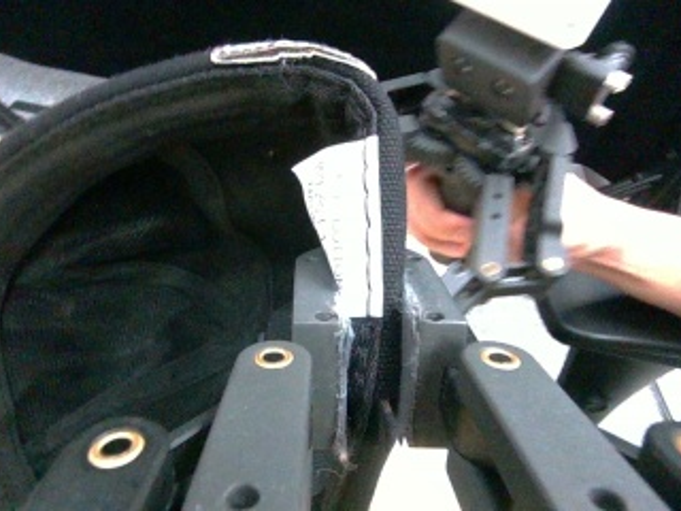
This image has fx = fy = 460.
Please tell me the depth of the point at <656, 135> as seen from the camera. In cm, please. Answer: Approximately 141.2 cm
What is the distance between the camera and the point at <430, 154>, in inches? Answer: Approximately 8.3 in
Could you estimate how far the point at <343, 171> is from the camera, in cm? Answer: Approximately 9.1 cm
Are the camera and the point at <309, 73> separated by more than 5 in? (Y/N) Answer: N
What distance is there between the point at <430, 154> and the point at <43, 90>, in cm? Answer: Approximately 159.2 cm
